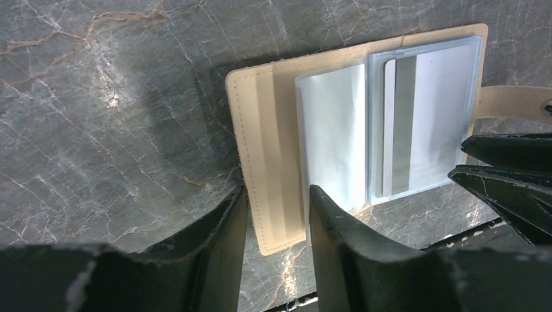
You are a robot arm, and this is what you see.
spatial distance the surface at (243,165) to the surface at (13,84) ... 9.6 centimetres
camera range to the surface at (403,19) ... 15.0 centimetres
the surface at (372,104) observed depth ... 15.4 centimetres
